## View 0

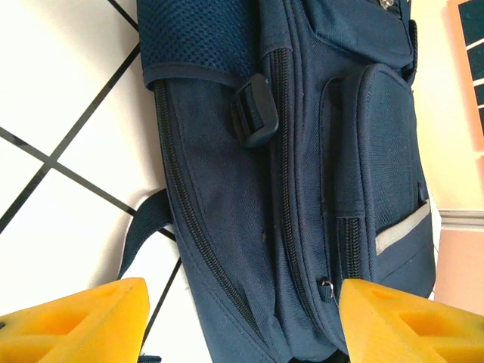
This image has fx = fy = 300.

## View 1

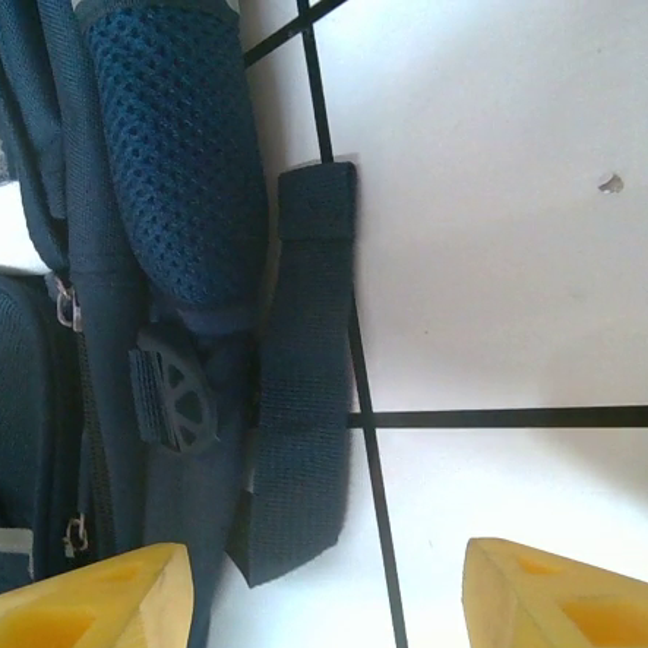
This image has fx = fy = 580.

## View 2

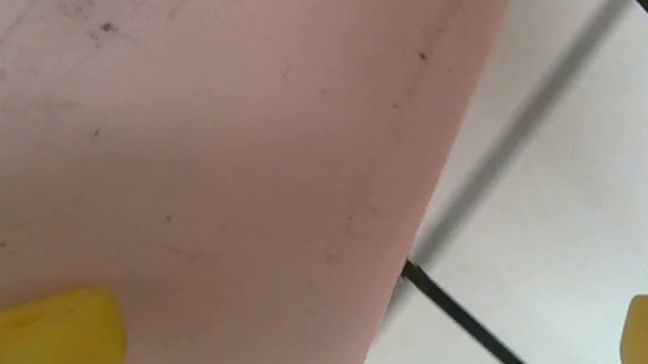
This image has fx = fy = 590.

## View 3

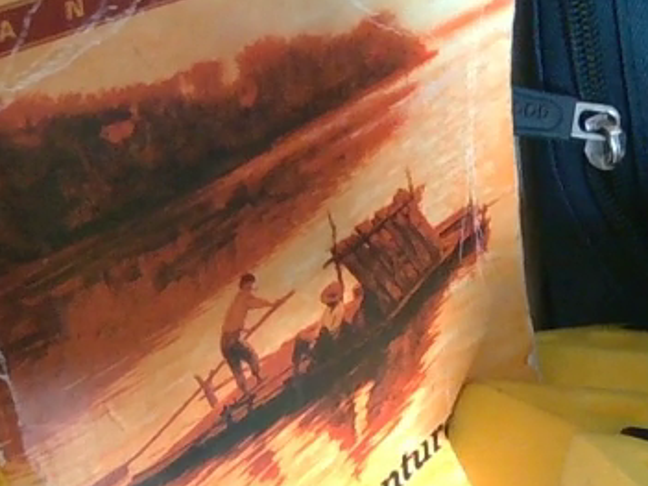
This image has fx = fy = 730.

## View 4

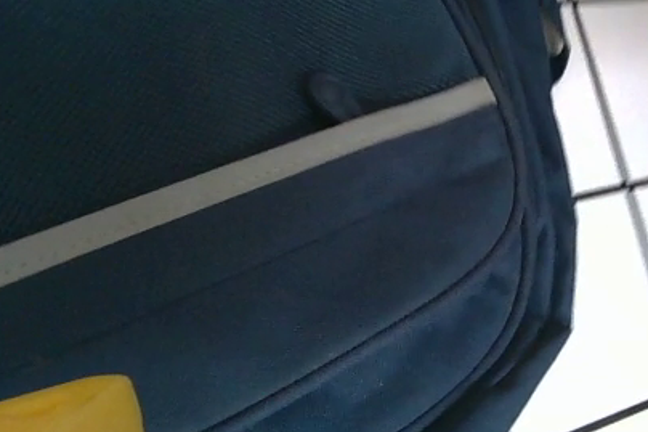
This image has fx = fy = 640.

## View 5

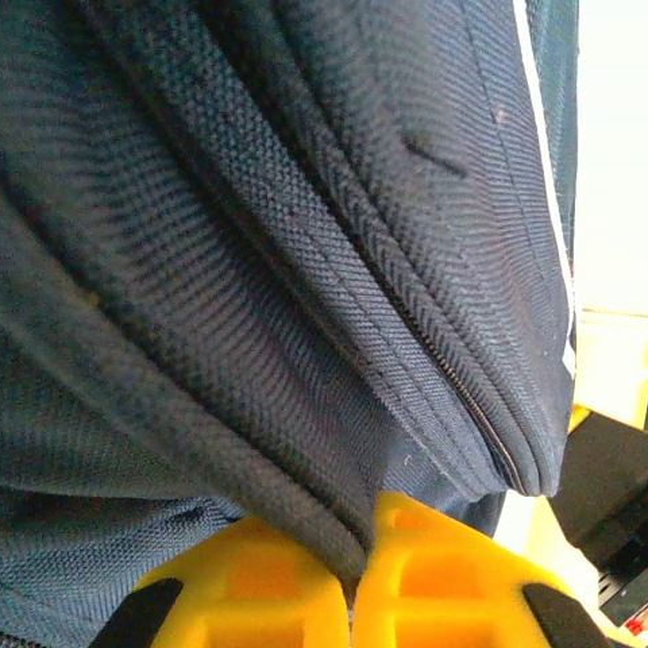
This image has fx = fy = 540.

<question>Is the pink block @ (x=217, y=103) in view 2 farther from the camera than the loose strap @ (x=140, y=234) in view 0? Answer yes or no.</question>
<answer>No</answer>
